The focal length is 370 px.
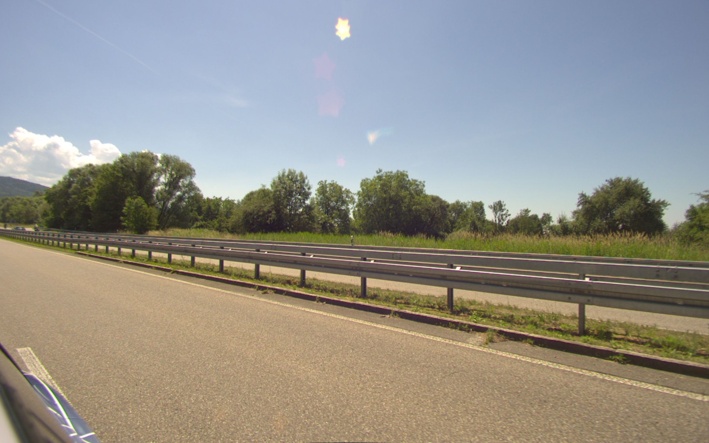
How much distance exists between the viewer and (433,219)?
58011 millimetres

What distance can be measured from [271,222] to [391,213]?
77.7 feet

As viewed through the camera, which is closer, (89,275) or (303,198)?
(89,275)

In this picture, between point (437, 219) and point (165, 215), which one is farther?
point (165, 215)

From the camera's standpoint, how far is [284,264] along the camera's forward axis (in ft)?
29.7

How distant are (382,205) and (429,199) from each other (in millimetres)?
9467

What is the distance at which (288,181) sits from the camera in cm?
4171

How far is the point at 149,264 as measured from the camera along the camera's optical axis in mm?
13916

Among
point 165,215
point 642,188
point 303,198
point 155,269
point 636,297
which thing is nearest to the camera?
point 636,297

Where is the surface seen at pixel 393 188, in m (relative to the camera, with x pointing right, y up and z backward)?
(6.58, 4.60, -55.06)

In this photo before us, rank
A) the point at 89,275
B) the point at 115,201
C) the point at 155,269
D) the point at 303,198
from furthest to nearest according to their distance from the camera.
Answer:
the point at 115,201, the point at 303,198, the point at 155,269, the point at 89,275

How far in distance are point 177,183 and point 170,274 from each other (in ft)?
244

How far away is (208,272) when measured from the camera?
1179 cm

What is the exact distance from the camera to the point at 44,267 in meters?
13.7

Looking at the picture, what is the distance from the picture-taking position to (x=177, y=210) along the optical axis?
76307mm

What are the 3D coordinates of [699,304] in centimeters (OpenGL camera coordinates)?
(393, -92, -413)

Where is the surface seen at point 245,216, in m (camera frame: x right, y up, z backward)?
(-11.67, 0.40, -41.64)

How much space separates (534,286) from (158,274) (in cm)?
1083

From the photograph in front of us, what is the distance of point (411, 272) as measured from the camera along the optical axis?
6613 mm

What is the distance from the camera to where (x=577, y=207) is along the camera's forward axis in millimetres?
58190

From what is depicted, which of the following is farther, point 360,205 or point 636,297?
point 360,205

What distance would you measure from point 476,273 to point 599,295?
1.59 m

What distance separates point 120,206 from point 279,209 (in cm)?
4648
